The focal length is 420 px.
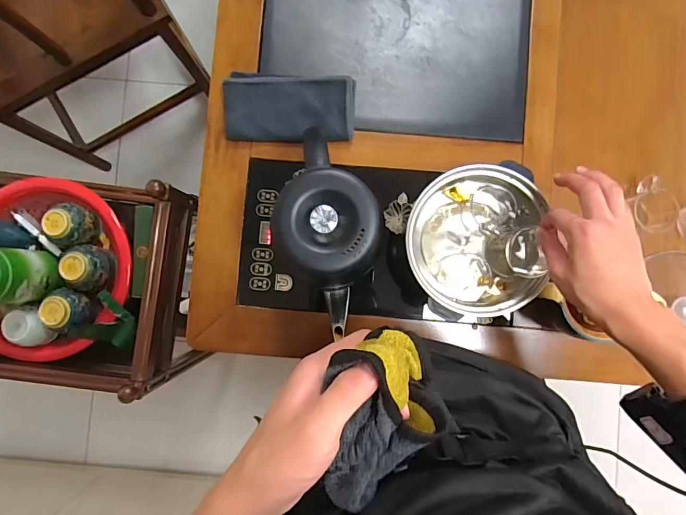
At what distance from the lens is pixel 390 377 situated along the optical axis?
230 mm

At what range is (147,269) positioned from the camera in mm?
675

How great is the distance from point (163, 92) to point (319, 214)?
1.178m

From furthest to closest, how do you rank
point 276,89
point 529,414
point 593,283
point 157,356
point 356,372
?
point 157,356
point 276,89
point 593,283
point 529,414
point 356,372

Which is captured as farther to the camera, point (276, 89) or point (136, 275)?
point (136, 275)

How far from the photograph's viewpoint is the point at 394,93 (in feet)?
1.886

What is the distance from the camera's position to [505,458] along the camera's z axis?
27.4 cm

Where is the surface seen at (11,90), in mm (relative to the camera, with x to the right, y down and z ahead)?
(-705, -355, 887)

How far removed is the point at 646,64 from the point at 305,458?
2.148 ft

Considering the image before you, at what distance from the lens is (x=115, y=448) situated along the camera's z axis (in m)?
1.210

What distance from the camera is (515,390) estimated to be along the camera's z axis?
33.2 centimetres

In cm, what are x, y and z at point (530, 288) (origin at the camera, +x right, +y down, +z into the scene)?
(20.8, 3.4, 46.1)

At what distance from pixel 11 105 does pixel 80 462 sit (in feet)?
3.137

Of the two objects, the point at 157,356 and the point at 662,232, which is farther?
the point at 157,356

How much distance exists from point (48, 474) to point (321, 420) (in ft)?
4.178

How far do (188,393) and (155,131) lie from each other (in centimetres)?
78.5

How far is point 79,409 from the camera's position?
1198mm

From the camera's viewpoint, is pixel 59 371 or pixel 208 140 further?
pixel 59 371

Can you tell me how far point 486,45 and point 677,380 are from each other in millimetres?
466

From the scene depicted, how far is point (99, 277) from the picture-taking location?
25.64 inches

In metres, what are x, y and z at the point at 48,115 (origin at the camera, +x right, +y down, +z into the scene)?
(-0.791, -0.381, 1.120)

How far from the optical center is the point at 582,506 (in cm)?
25.2

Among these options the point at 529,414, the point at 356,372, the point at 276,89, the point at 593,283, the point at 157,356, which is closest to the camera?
the point at 356,372
